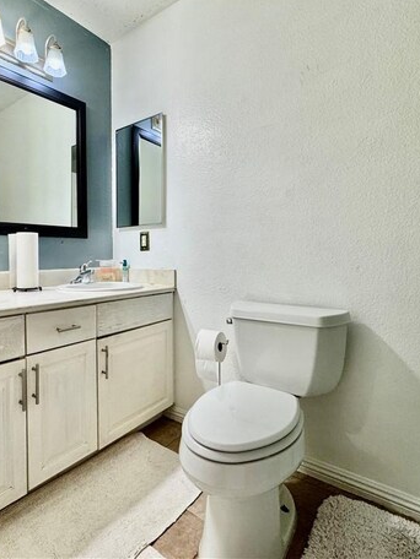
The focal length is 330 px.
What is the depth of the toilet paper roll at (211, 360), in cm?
131.0
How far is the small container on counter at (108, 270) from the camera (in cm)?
198.3
